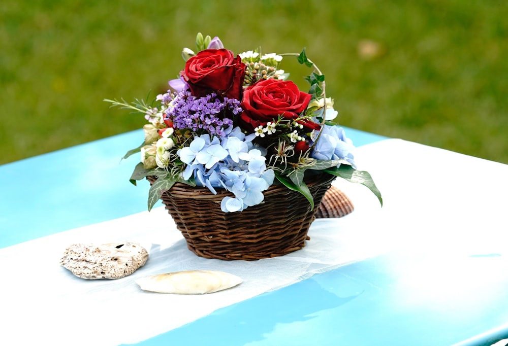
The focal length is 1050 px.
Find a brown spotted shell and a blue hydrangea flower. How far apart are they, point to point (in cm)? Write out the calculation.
Brown spotted shell: pixel (334, 204), depth ≈ 110.5 cm
Blue hydrangea flower: pixel (228, 167), depth ≈ 94.2 cm
Gap in the image plane ≈ 11.4 cm
Depth gap = 110.5 − 94.2 = 16.3 cm
Straight-line distance = √(gap in the image plane² + depth gap²) = √(11.4² + 16.3²) = 19.9 cm
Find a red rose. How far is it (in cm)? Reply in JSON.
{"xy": [274, 103], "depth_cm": 93.9}
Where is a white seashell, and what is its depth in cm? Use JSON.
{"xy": [189, 282], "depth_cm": 95.3}
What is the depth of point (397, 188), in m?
1.170
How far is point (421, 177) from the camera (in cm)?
119.8
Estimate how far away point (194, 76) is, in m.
0.942
